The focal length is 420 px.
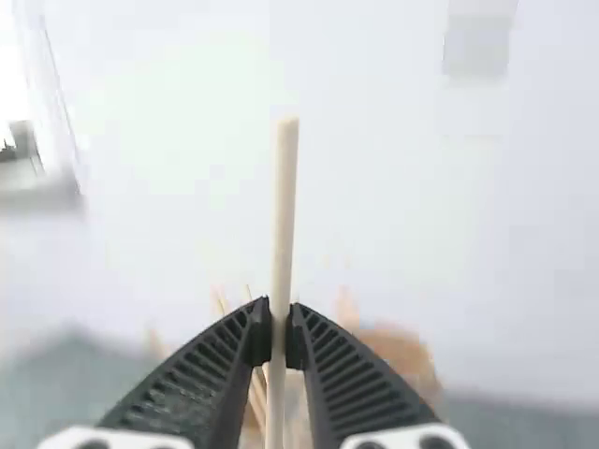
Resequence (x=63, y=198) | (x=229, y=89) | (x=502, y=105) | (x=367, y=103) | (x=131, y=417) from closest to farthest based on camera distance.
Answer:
(x=131, y=417) < (x=502, y=105) < (x=367, y=103) < (x=229, y=89) < (x=63, y=198)

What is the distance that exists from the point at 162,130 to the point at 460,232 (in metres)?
0.383

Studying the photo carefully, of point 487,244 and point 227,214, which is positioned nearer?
point 487,244

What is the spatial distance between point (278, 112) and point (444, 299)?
281 mm

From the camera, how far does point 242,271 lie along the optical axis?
56.6cm

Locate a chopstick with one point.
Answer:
[283,215]

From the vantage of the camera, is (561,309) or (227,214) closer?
(561,309)

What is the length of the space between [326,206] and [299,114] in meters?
0.108

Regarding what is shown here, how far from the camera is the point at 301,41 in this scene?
0.440 metres

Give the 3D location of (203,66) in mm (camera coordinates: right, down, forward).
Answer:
(-123, -185, 493)

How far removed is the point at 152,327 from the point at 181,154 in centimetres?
29.2

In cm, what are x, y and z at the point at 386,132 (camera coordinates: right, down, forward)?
(7.9, -9.7, 43.7)

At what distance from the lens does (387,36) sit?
0.407 meters

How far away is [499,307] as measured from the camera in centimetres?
45.4

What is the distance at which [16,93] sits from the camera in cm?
62.9

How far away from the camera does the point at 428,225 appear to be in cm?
45.3

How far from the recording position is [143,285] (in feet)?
2.122

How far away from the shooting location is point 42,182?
25.68 inches
